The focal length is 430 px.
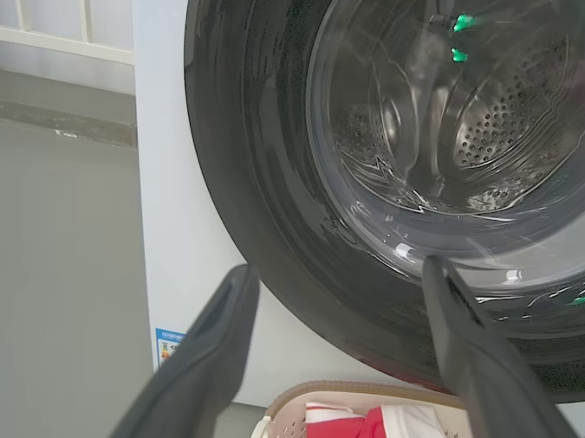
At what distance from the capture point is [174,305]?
1.509ft

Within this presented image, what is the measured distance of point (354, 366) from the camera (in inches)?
18.70

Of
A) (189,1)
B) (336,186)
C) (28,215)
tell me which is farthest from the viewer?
(28,215)

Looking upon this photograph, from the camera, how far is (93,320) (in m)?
0.615

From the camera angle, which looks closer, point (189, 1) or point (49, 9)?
point (189, 1)

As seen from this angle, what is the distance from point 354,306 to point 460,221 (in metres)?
0.133

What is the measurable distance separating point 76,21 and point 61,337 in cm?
76.5

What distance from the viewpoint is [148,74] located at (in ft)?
1.092

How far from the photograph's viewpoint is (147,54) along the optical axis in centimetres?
32.6

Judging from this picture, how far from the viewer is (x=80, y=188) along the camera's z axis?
879 millimetres

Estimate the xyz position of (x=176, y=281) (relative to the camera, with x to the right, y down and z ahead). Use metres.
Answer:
(-0.113, 0.061, 0.442)

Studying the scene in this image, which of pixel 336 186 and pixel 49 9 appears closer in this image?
pixel 336 186

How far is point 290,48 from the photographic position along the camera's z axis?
12.18 inches

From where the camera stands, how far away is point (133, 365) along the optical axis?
1.847 ft

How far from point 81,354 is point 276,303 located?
28.3cm

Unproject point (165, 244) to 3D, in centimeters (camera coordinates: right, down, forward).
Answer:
(-11.7, 2.3, 41.7)

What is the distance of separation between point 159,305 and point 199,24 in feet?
0.967

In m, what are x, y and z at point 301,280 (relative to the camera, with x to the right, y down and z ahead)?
(0.008, 0.054, 0.376)

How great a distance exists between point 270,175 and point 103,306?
0.411 meters

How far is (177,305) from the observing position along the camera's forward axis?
46.0cm

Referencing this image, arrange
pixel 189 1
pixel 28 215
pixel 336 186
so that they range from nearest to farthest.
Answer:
pixel 189 1
pixel 336 186
pixel 28 215

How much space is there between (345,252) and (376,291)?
0.151 ft
